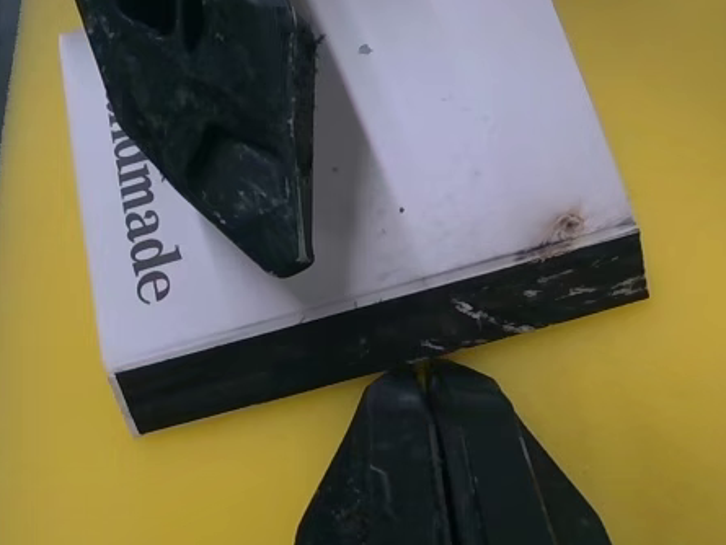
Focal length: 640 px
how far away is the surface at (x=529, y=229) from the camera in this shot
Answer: Along the camera's viewing axis, the surface at (x=529, y=229) is 9.8 centimetres out.
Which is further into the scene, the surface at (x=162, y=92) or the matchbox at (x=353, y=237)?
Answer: In terms of distance to the camera, between the surface at (x=162, y=92) and the matchbox at (x=353, y=237) the larger belongs to the matchbox at (x=353, y=237).
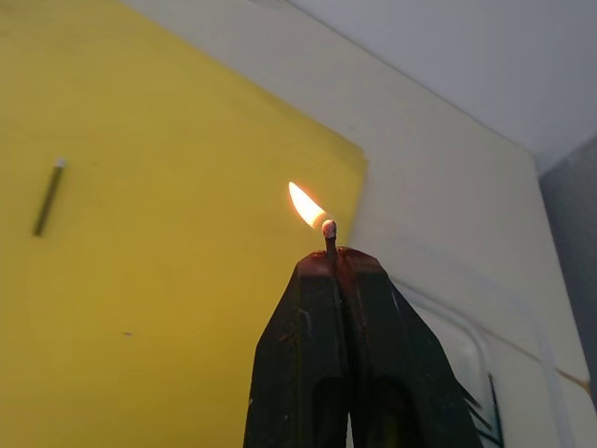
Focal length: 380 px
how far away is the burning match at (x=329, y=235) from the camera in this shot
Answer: Along the camera's viewing axis, the burning match at (x=329, y=235) is 10.8 centimetres out.
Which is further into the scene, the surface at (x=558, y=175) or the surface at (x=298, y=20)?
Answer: In terms of distance to the camera, between the surface at (x=558, y=175) and the surface at (x=298, y=20) the larger belongs to the surface at (x=558, y=175).
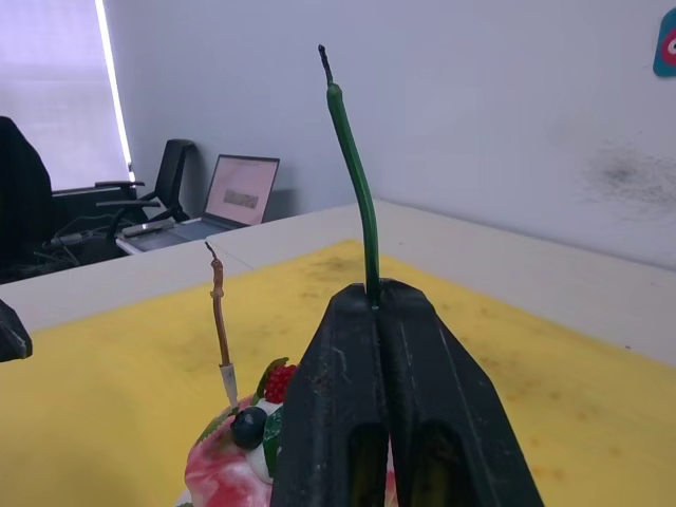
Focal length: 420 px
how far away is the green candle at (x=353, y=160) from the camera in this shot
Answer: Along the camera's viewing axis, the green candle at (x=353, y=160) is 9.1 centimetres out.
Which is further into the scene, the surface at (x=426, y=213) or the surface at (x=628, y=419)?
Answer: In terms of distance to the camera, between the surface at (x=426, y=213) and the surface at (x=628, y=419) the larger belongs to the surface at (x=426, y=213).
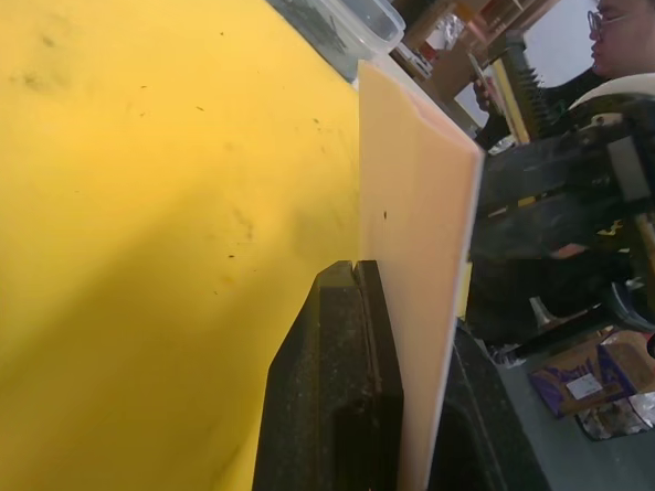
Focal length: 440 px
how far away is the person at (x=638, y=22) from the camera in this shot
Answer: Along the camera's viewing axis, the person at (x=638, y=22) is 78.0 centimetres out.
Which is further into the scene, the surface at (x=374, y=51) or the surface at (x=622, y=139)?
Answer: In terms of distance to the camera, between the surface at (x=374, y=51) and the surface at (x=622, y=139) the larger belongs to the surface at (x=374, y=51).
